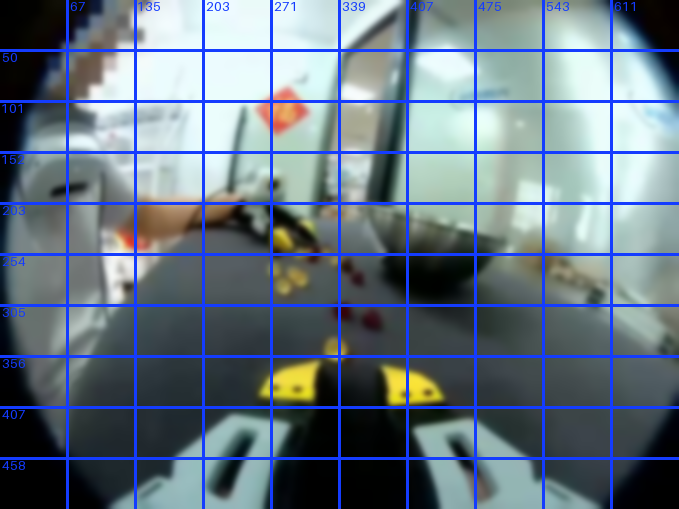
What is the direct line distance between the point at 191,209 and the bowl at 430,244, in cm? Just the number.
45.2
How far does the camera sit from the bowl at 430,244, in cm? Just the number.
22.3
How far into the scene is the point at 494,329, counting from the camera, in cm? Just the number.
19.4
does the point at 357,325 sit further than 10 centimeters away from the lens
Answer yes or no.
yes
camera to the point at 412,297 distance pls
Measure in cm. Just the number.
24.8
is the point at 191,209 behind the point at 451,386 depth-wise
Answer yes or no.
yes
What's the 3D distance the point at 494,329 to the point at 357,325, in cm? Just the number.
15.1
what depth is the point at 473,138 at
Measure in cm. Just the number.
56.6
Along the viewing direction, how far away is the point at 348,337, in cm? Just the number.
15.9
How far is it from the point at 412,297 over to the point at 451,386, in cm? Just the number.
13.8
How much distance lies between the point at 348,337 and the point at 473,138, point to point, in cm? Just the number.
72.9
